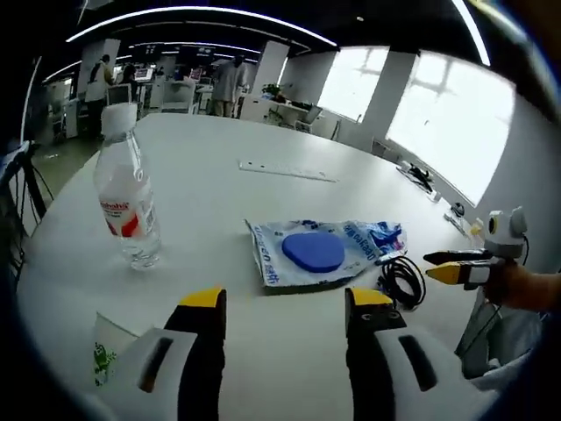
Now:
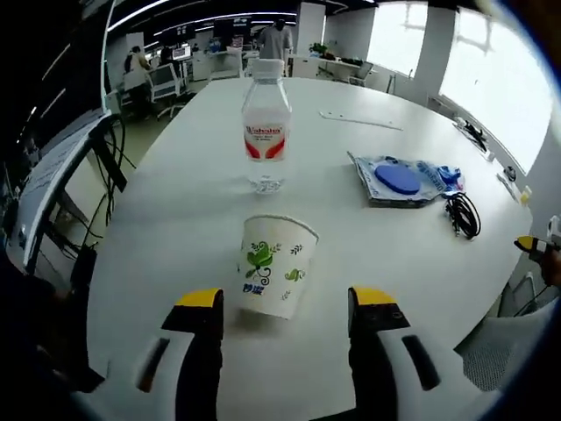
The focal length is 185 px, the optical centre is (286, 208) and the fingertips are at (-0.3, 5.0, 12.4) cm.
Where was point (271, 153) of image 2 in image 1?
[126, 231]
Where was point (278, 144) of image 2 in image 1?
[130, 221]
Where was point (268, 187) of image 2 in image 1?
[142, 262]
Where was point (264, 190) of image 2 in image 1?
[138, 266]
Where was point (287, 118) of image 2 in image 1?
[136, 191]
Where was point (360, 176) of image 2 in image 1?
[255, 255]
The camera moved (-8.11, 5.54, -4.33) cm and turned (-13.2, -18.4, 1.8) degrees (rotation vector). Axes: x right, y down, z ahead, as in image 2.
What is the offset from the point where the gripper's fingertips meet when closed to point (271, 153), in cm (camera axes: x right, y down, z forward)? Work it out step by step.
Same point in image 1: (126, 231)
Lens distortion: too large to triangulate
Depth ≈ 20.3 cm
Right of the camera ≈ -1.7 cm
Down from the camera ≈ -6.3 cm
From the fingertips = (right, down, depth) - fingertips = (-1.7, -6.3, 20.3) - (-0.3, 5.0, 12.4) = (-1.4, -11.3, 7.9) cm
Between the fingers? no
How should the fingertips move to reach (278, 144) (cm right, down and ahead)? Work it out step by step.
Same point in image 1: (130, 221)
Lens distortion: too large to triangulate
Depth ≈ 19.7 cm
Right of the camera ≈ -0.9 cm
Down from the camera ≈ -7.2 cm
From the fingertips = (right, down, depth) - fingertips = (-0.9, -7.2, 19.7) - (-0.3, 5.0, 12.4) = (-0.6, -12.2, 7.3) cm
Between the fingers? no
